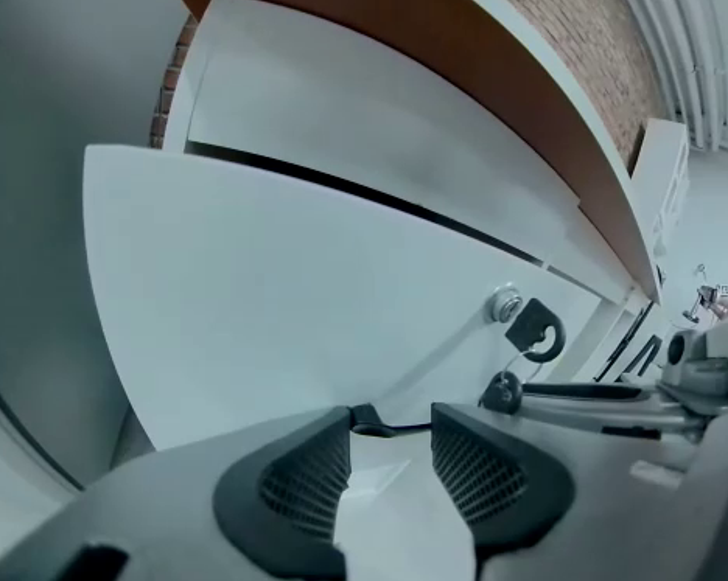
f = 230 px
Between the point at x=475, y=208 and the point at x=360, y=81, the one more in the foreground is the point at x=360, y=81.
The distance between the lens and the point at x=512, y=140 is 130 mm.
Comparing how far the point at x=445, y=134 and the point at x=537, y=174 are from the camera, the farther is the point at x=537, y=174.
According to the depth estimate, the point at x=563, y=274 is 251 mm from the camera.
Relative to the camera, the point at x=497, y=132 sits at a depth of 126 mm.
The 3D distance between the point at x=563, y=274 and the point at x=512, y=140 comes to 220 mm.
